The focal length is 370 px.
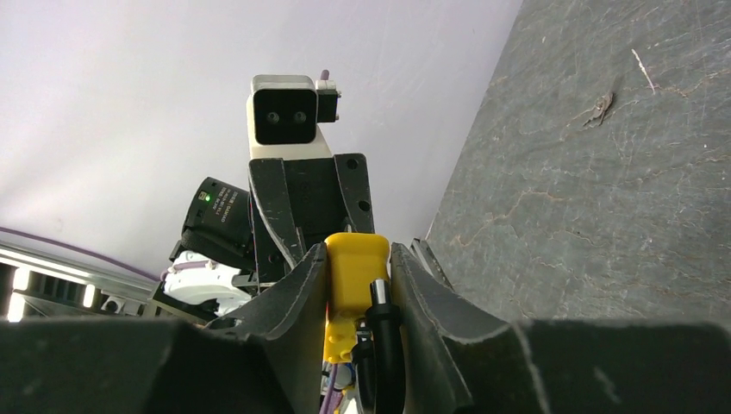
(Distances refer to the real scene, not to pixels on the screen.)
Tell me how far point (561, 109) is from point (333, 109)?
0.301 m

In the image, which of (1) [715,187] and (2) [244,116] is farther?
(2) [244,116]

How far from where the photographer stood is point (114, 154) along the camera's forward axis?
28.88 inches

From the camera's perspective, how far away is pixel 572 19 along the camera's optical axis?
46.1 cm

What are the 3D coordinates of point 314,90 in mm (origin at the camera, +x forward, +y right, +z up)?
(244, -33, 78)

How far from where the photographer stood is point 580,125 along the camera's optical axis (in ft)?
1.247

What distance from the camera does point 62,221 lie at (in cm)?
76.3

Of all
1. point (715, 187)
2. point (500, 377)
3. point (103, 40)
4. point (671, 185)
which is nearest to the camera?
point (500, 377)

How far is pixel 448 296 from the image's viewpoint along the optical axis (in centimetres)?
9.1

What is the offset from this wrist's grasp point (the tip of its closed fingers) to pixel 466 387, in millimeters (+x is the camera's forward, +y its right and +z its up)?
(-100, 15, -7)

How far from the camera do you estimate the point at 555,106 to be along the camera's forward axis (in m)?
0.436

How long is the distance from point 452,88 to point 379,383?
71.6 cm

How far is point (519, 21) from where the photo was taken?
0.629 m

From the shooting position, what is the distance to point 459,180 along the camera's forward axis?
666 millimetres

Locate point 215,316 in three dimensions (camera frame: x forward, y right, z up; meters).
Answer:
(0.516, -0.207, -0.151)

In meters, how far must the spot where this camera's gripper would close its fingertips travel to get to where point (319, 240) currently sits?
0.093

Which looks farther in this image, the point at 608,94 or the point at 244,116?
the point at 244,116

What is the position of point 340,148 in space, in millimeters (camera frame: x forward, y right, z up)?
(757, -46, 121)

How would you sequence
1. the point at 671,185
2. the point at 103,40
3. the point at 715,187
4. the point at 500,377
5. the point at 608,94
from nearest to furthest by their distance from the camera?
1. the point at 500,377
2. the point at 715,187
3. the point at 671,185
4. the point at 608,94
5. the point at 103,40

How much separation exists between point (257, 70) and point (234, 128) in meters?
0.122

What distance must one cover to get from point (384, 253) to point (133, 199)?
2.588ft

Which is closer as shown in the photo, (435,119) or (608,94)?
(608,94)

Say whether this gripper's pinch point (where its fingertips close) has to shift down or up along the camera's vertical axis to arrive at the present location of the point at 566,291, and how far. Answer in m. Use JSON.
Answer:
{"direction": "down", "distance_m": 0.056}

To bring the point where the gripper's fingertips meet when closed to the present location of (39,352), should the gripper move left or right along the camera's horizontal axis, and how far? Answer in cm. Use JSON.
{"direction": "left", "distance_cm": 2.7}

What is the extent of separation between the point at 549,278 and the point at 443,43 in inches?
20.85

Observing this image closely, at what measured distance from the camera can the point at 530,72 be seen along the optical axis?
526 mm

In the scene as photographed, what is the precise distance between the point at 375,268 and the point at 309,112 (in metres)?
0.155
